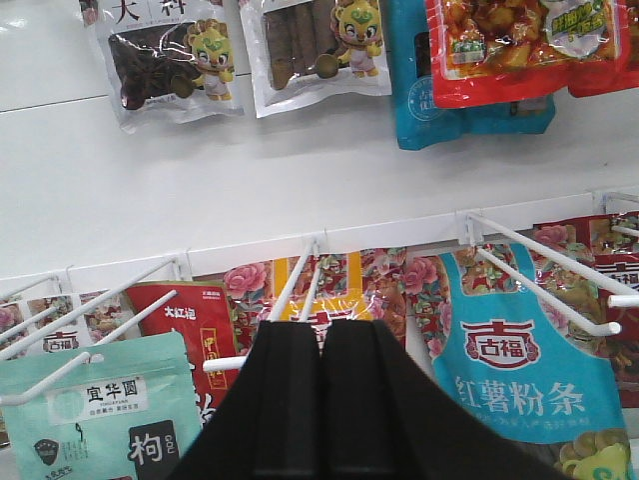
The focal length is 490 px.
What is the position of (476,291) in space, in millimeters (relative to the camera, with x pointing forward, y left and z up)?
(501, -159, -68)

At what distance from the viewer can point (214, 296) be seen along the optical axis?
19.27 inches

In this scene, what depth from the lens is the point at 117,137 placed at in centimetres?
54.8

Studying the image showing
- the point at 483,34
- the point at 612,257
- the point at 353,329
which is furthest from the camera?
the point at 612,257

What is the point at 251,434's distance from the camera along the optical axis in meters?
0.08

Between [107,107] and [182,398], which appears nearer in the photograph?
[182,398]

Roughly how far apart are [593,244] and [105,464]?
0.49 meters

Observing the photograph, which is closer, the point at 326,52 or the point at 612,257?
the point at 326,52

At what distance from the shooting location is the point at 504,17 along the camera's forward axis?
33.3 cm

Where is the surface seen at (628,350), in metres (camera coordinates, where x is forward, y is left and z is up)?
(0.510, -0.317, -0.129)

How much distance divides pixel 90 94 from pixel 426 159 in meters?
0.37

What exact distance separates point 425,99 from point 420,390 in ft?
1.40

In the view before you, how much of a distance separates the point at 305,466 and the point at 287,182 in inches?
19.07

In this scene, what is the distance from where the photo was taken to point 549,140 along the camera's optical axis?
0.53m

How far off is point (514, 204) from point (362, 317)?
0.656 ft

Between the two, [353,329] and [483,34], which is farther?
[483,34]

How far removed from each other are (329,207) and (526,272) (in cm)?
21.1

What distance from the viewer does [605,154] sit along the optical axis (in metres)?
0.53

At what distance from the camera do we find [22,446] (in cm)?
35.5

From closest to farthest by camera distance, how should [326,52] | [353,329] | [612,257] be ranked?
[353,329], [326,52], [612,257]

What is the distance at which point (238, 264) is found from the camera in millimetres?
539

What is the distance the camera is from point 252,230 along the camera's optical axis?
0.56 meters

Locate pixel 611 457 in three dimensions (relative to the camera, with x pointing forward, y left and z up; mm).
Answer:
(450, -265, -211)
